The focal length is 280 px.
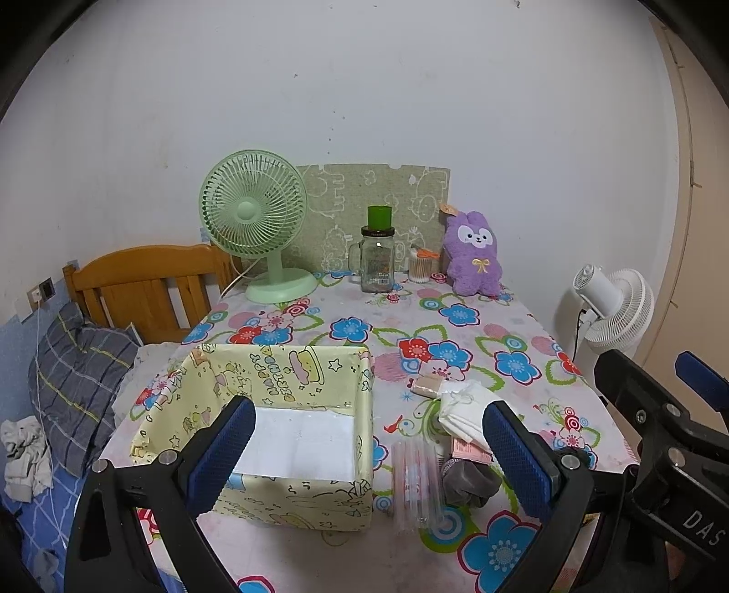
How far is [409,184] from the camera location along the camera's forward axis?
0.642m

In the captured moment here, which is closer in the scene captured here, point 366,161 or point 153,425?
point 153,425

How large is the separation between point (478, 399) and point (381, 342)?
0.221 metres

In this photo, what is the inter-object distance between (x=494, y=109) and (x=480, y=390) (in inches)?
27.43

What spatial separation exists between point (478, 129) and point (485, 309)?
46.3cm

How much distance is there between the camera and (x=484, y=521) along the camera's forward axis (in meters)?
0.197

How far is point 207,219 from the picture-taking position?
0.462m

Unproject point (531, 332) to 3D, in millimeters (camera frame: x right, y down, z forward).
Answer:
(321, 26, 483)

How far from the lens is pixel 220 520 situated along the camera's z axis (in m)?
0.190

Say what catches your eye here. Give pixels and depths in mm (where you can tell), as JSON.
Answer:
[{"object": "tabletop", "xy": [456, 347], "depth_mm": 444}, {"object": "yellow cloth box", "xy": [291, 378], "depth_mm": 292}, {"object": "grey pillow", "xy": [76, 378]}]

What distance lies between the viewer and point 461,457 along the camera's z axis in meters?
0.224

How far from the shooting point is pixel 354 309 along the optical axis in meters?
0.560

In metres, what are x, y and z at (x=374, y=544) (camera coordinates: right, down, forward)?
(0.006, 0.197, 0.187)

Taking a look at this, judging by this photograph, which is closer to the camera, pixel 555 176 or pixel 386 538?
pixel 386 538

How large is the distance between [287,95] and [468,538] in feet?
2.865

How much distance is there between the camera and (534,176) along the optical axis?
0.606 metres

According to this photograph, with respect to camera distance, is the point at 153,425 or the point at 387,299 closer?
the point at 153,425

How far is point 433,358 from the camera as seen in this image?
1.389ft
